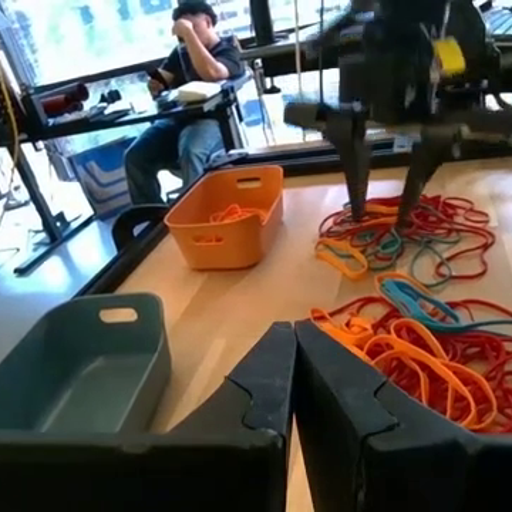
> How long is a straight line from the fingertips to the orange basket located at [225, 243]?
roughly 35.5 centimeters
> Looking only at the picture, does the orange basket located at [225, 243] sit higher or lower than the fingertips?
higher
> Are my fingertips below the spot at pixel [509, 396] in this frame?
no
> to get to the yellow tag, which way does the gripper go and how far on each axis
right 13.0 centimeters / up 8.8 centimeters / forward 27.1 centimeters
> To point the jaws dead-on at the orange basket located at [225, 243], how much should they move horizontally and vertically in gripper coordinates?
left 3.9 centimeters / down 8.7 centimeters
